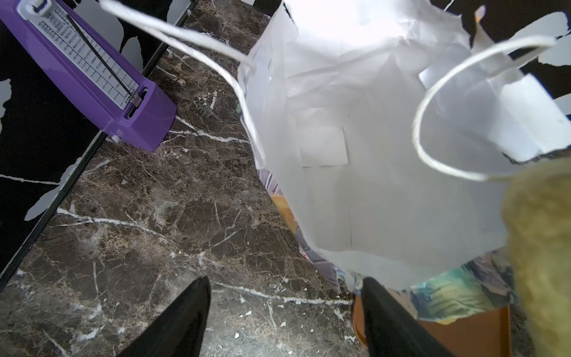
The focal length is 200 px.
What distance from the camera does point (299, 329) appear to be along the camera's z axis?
308 millimetres

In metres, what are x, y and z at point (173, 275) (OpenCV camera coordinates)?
(-0.160, 0.145, 0.301)

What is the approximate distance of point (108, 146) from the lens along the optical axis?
338 mm

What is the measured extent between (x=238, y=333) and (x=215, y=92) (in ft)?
1.288

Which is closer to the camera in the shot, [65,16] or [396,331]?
[396,331]

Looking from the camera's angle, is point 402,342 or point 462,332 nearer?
point 402,342

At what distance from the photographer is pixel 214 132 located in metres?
0.375

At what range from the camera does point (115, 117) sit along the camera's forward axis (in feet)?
0.929

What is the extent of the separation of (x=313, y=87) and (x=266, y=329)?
33.4cm

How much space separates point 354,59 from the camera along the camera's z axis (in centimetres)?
20.2

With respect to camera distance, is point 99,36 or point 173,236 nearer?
point 99,36

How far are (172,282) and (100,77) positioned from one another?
0.908ft

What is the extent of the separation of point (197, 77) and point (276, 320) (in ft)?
1.424

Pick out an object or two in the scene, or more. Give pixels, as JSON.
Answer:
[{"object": "paper bag", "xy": [371, 154]}]

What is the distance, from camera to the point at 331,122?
1.234ft

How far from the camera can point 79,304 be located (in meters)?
0.277

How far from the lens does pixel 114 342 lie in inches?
10.72

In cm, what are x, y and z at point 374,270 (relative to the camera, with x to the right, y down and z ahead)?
(6.9, 6.7, 14.6)
